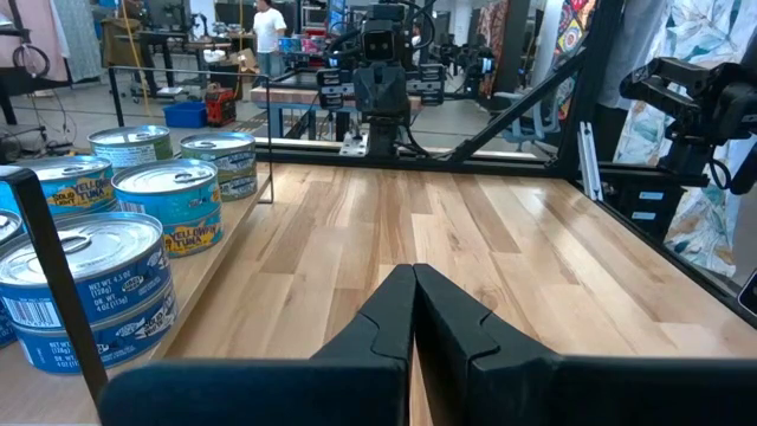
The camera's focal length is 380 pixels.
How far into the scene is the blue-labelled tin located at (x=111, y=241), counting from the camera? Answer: 23.3 cm
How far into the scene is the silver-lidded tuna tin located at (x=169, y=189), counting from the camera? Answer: 31.1 cm
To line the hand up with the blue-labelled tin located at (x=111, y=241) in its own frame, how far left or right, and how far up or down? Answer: left by 17.6 cm and down by 3.8 cm
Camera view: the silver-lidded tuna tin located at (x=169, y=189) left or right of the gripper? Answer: left
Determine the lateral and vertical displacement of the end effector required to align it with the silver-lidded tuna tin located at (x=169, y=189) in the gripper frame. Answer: left by 18.4 cm and down by 3.0 cm
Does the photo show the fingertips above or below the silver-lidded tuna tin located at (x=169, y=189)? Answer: below
